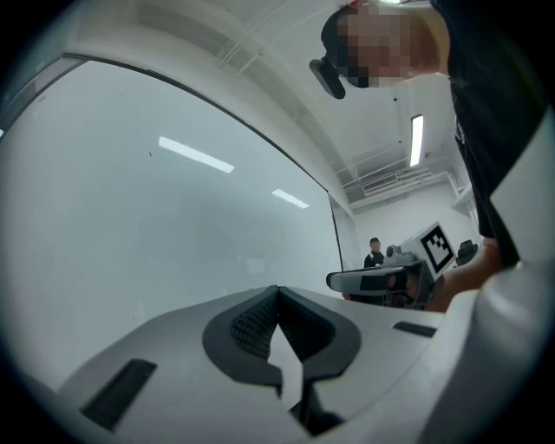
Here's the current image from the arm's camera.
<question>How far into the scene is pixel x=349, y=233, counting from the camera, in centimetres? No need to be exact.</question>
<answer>254 centimetres.</answer>
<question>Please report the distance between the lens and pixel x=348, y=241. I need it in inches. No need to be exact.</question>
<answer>92 inches.</answer>
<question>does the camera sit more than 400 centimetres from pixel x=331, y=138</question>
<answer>No.</answer>
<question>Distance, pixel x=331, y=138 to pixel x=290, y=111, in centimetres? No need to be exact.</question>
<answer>93 centimetres.</answer>
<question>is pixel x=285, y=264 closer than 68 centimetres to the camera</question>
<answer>Yes.</answer>
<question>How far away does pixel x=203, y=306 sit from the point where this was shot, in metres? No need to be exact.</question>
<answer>0.07 metres.</answer>
